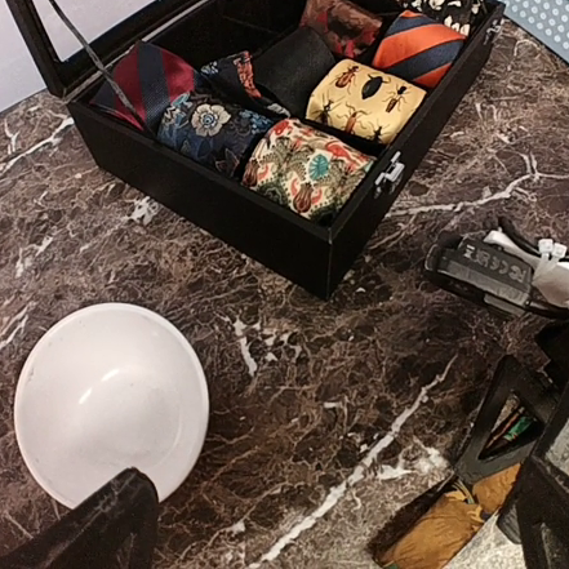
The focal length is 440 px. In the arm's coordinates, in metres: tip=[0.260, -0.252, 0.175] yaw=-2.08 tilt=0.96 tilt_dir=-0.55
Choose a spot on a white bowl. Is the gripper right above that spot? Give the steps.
White bowl: pixel (112, 394)
Going straight down, the gripper lands at: (320, 499)
Offset right in the image ≈ -0.128 m
Offset up in the image ≈ 0.055 m
Image right, in the arm's axes = (cos(yaw), sin(yaw)) = (cos(-2.08), sin(-2.08)) = (-0.487, -0.873)
Image up, in the arm's axes = (-sin(yaw), cos(yaw)) = (0.873, -0.487)
Move = offset right × image right + offset up × image up = -0.128 × (-0.487, -0.873) + 0.055 × (0.873, -0.487) = (0.110, 0.085) m
Goal = tip + move = (0.260, -0.252) + (0.110, 0.085) = (0.370, -0.167) m
Length of the move = √(0.110² + 0.085²) = 0.139 m
Lined up (within 0.02 m)? 0.139 ≥ 0.02, so no
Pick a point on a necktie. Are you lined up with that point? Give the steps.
Necktie: pixel (419, 49)
Going straight down, the gripper lands at: (320, 499)
Offset right in the image ≈ 0.079 m
Offset up in the image ≈ 0.314 m
Image right, in the arm's axes = (cos(yaw), sin(yaw)) = (cos(-2.08), sin(-2.08)) = (-0.487, -0.873)
Image up, in the arm's axes = (-sin(yaw), cos(yaw)) = (0.873, -0.487)
Move = offset right × image right + offset up × image up = 0.079 × (-0.487, -0.873) + 0.314 × (0.873, -0.487) = (0.236, -0.222) m
Goal = tip + move = (0.260, -0.252) + (0.236, -0.222) = (0.496, -0.474) m
Length of the move = √(0.236² + (-0.222)²) = 0.324 m
Lined up (within 0.02 m)? 0.324 ≥ 0.02, so no
